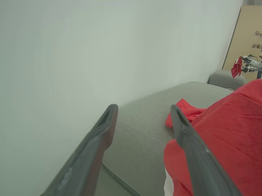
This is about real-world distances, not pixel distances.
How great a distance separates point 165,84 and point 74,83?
63.0cm

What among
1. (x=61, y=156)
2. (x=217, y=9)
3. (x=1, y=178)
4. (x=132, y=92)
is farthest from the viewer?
(x=217, y=9)

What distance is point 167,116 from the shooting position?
0.48 meters

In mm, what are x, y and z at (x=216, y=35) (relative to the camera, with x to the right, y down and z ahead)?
(903, -662, 1324)

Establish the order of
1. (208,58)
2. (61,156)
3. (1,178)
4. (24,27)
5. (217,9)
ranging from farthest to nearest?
(208,58)
(217,9)
(61,156)
(1,178)
(24,27)

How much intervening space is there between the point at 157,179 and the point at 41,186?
1.395 feet

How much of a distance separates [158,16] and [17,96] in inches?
24.94

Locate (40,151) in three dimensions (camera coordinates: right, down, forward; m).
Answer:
(-0.296, 0.174, 0.442)

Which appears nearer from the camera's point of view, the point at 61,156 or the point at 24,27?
the point at 24,27

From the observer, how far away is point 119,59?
1.827 ft

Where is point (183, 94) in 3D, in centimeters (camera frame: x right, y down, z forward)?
(31.3, -2.0, 76.5)

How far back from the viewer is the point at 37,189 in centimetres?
47.4

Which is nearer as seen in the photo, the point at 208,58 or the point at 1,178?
the point at 1,178

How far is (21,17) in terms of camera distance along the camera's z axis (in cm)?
31.0

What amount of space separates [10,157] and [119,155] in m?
0.32

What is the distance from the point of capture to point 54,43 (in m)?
0.38

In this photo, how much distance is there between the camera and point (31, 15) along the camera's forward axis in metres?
0.32

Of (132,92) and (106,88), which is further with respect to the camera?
(132,92)

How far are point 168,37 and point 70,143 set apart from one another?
726mm

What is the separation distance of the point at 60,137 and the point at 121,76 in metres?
0.34

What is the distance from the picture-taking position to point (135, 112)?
1.707 feet

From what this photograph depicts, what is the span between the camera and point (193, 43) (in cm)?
99.9

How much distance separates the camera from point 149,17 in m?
0.60
